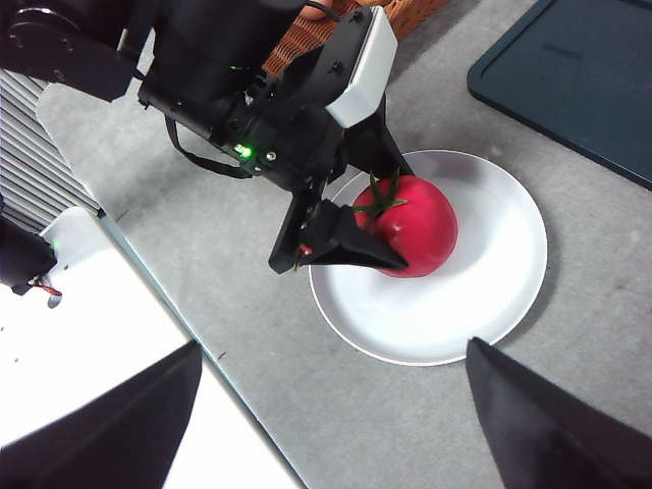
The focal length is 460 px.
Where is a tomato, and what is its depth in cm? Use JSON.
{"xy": [403, 211], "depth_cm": 31.5}
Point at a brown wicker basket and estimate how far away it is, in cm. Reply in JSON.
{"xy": [320, 31], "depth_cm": 52.3}
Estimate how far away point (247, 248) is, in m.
0.441
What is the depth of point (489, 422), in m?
0.107
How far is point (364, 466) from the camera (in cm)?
32.5
